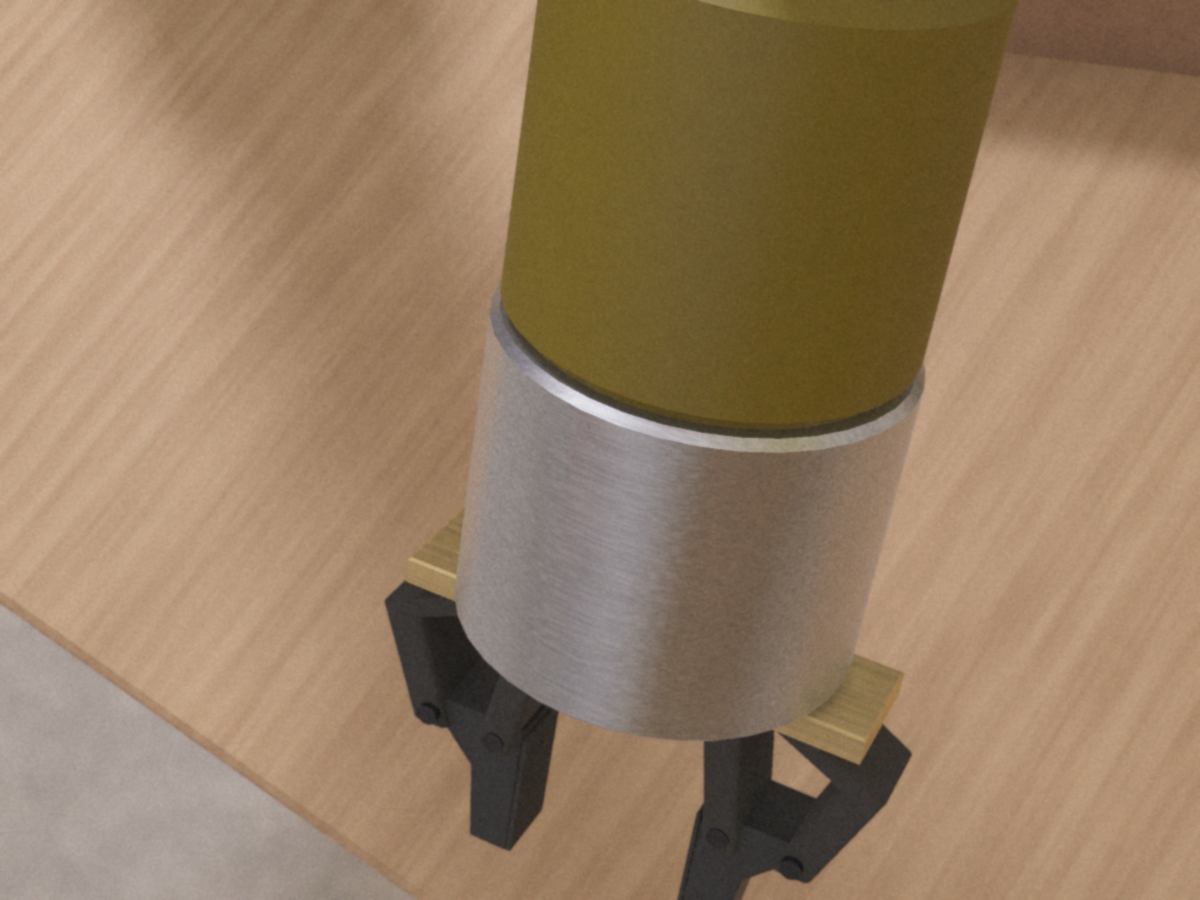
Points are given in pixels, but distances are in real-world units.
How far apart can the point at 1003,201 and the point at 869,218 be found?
1.026ft

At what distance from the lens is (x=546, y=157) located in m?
0.297

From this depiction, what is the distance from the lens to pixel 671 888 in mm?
517

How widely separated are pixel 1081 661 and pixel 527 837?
162 mm

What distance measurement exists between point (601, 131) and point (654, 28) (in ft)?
0.063

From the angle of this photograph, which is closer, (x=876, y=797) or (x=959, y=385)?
(x=876, y=797)

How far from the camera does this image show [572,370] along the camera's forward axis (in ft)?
1.000

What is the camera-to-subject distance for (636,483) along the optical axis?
0.306m

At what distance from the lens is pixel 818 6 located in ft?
0.874

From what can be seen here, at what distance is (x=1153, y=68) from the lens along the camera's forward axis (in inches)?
23.50

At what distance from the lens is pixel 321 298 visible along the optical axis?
22.55 inches

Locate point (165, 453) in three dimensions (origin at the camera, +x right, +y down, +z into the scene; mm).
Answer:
(-126, 1, 557)

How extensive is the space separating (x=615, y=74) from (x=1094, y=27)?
34.3 centimetres

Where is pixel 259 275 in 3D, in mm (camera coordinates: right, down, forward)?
(-102, -52, 575)

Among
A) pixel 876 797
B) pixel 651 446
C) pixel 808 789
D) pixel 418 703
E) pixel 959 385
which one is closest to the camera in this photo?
pixel 651 446

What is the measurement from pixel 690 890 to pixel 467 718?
0.056 m

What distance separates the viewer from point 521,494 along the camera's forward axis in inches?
12.63

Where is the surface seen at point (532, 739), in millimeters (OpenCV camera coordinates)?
(-13, 58, 384)

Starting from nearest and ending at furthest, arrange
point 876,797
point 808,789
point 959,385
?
point 876,797, point 808,789, point 959,385

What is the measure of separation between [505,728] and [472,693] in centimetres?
1.4

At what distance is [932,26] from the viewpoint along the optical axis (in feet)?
0.891

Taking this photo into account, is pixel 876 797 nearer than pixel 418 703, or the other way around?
pixel 876 797
